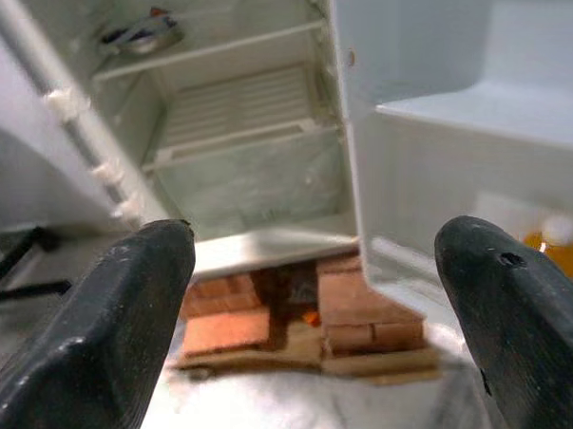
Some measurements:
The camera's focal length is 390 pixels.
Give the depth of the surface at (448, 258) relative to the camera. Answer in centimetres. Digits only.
9.3
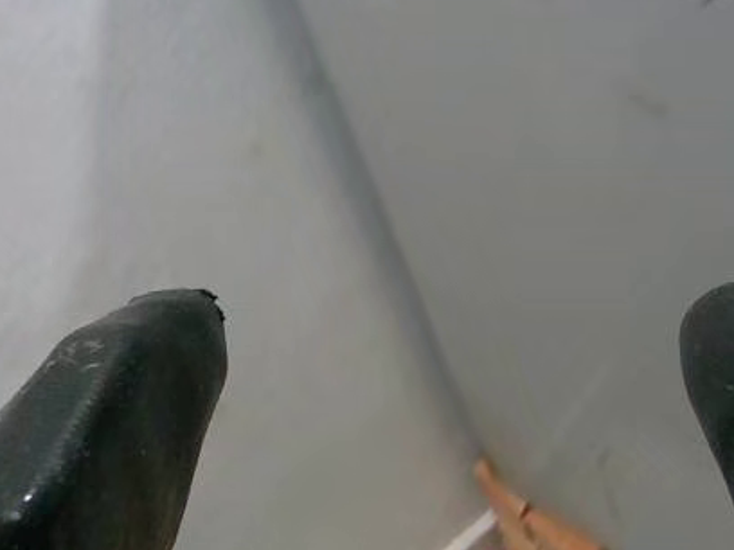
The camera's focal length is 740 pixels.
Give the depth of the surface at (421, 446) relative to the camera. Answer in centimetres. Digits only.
86.3
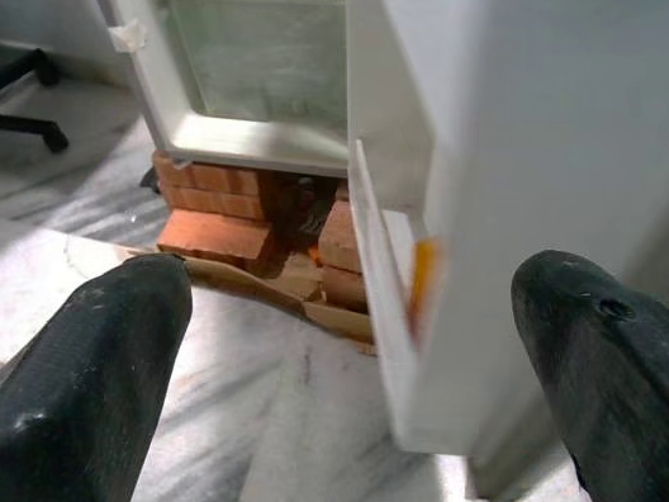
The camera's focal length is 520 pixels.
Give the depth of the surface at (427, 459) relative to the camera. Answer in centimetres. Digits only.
76.4
